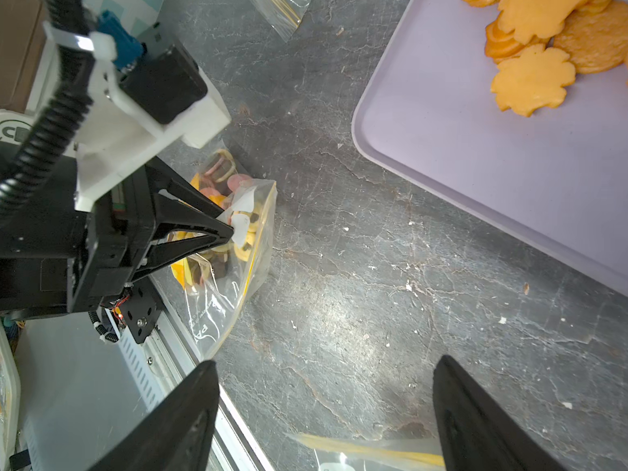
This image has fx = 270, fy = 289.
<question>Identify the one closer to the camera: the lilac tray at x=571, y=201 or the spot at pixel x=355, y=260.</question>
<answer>The lilac tray at x=571, y=201.</answer>
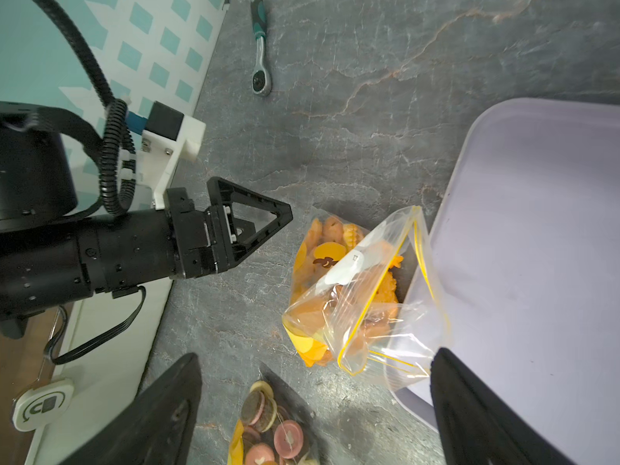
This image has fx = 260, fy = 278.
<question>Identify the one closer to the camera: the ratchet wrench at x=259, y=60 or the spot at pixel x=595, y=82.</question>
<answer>The spot at pixel x=595, y=82.</answer>
